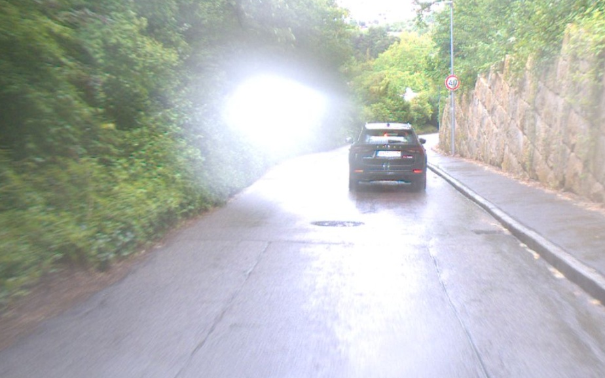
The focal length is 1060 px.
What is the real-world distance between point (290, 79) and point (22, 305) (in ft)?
115

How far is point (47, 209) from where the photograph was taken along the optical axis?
35.3 feet

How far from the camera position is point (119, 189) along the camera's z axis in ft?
42.0

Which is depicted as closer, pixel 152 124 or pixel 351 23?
pixel 152 124

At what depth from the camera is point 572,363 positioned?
22.9 ft

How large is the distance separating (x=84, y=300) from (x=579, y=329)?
4.13 m

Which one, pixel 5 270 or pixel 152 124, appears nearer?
pixel 5 270

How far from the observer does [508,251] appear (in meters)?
13.1

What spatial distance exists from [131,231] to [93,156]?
4.45ft

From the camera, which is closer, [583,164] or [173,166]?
[173,166]

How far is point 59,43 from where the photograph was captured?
14464 mm

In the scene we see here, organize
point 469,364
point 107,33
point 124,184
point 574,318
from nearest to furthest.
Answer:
point 469,364 → point 574,318 → point 124,184 → point 107,33

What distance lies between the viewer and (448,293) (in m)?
10.0

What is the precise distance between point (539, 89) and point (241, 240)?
11.1 meters

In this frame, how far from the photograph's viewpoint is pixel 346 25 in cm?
5747

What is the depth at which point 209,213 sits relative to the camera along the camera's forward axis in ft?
58.3

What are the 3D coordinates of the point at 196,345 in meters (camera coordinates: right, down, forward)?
(-0.71, 1.01, 7.36)

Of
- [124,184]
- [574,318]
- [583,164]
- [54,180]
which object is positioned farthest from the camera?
[583,164]

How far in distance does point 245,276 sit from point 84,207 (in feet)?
7.37

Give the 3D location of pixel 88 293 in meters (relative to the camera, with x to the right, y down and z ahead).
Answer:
(-1.87, 0.87, 9.63)

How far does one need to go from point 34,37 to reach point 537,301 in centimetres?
631

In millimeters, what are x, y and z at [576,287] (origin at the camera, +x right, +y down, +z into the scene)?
(2640, 914, 10077)

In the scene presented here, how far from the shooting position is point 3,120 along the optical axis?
41.8ft
